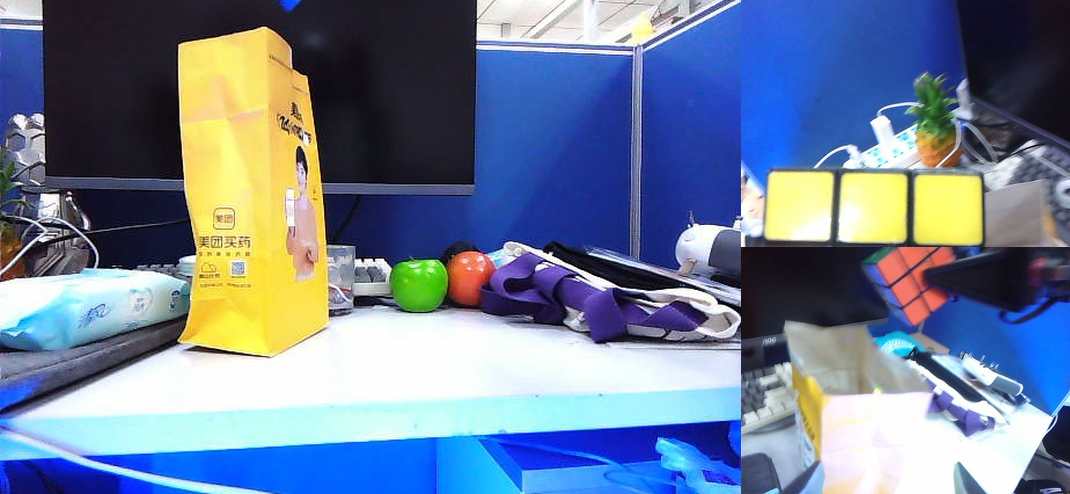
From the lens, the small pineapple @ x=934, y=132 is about 57 cm away.
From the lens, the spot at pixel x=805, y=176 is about 8 cm away.
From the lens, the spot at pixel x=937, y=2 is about 66 cm away.
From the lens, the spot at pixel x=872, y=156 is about 70 cm away.
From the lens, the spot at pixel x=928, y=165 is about 62 cm away.
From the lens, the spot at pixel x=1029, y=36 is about 34 cm away.
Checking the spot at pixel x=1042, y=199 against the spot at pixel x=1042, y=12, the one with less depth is the spot at pixel x=1042, y=199.
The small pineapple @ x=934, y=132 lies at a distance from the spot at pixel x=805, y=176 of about 50 cm.
